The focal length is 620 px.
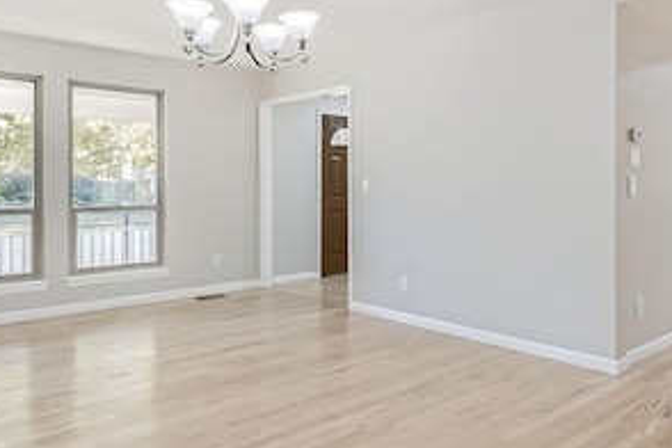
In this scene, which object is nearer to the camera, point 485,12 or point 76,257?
point 485,12

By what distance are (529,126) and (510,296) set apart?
1234mm

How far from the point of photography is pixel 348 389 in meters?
3.76

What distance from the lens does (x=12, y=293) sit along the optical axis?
19.4ft

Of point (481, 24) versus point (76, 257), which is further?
point (76, 257)

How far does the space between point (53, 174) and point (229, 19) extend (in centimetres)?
235

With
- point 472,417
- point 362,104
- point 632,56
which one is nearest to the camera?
point 472,417

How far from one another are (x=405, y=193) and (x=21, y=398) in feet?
10.3

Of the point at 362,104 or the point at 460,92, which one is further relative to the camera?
the point at 362,104

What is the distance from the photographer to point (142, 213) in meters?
6.77

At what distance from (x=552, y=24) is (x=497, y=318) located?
2153 mm

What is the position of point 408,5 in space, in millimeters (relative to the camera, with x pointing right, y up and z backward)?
(543, 1602, -4451)

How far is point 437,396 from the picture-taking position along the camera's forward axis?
11.7ft

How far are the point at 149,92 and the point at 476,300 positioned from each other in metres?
4.05

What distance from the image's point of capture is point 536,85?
4195 millimetres

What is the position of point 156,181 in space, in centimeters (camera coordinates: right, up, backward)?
(-183, 46, -680)

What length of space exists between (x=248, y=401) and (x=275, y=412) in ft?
0.85

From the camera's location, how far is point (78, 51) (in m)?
6.16

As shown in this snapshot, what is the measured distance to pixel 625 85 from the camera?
3.83 m

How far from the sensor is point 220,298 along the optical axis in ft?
22.3

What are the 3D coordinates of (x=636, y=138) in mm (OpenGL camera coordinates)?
(2061, 588, -4025)

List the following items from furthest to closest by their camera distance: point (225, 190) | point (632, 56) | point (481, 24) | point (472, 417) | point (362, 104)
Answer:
point (225, 190)
point (362, 104)
point (481, 24)
point (632, 56)
point (472, 417)

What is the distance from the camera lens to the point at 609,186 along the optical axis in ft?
12.4
